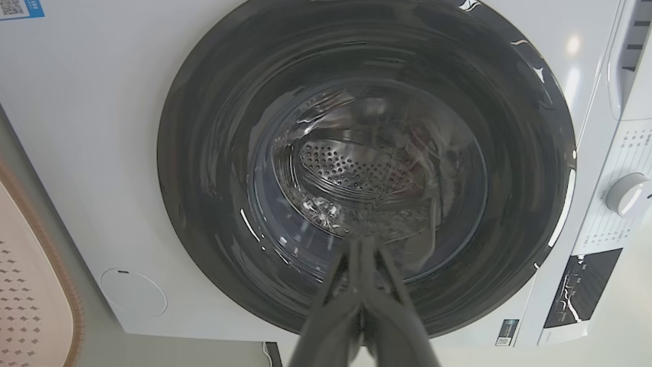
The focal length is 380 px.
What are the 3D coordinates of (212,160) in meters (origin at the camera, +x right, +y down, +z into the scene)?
(-0.135, -0.026, 0.483)

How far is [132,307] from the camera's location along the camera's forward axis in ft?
2.221

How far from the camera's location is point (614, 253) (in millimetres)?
486

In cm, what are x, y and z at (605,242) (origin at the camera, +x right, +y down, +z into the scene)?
(39.8, 8.2, 49.1)

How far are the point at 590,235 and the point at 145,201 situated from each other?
626 mm

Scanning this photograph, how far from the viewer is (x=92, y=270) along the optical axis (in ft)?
2.115

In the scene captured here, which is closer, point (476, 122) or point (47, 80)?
point (476, 122)

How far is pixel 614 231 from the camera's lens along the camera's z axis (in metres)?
0.480

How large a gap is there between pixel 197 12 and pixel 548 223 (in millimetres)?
477

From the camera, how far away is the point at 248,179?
514 mm

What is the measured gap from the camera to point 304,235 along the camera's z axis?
1.909 feet

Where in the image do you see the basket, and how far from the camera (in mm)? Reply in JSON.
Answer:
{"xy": [7, 263], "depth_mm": 452}

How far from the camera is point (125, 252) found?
0.612 meters

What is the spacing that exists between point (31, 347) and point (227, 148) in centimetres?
33.3

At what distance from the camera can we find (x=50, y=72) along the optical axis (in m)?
0.486

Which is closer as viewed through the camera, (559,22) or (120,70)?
(559,22)

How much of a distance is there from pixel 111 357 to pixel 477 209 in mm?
718

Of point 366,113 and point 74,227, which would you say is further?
point 74,227
